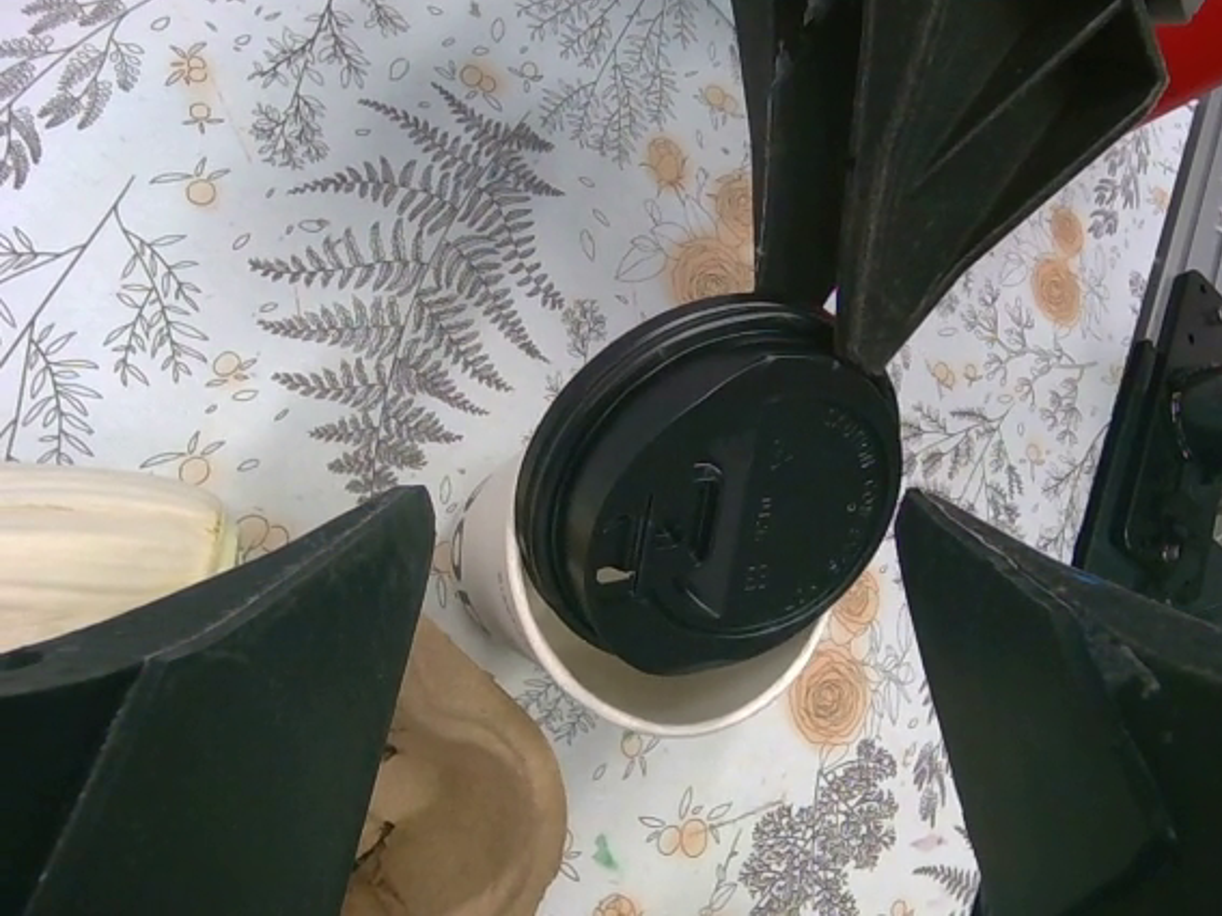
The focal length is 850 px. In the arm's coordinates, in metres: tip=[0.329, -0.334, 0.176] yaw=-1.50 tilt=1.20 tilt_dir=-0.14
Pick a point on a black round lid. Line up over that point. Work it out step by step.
Black round lid: at (712, 479)
Spot straight below the gripper: (633, 517)
Error right in the picture ≈ 0.017 m
Error up in the picture ≈ 0.009 m
Picture right, in the arm's axes = (cos(yaw), sin(yaw)) = (cos(-1.50), sin(-1.50)) = (0.071, -0.997)
Picture up, in the arm's axes = (-sin(yaw), cos(yaw)) = (0.997, 0.071)
Move = error right · picture right + error up · picture up = 0.017 · (0.071, -0.997) + 0.009 · (0.997, 0.071) = (0.010, -0.016) m
Target = tip + move = (0.329, -0.334) + (0.010, -0.016) = (0.339, -0.350) m
Distance to move = √(0.010² + (-0.016)²) = 0.019 m
Lined up before moving (within 0.02 m)? 0.019 < 0.02, so yes
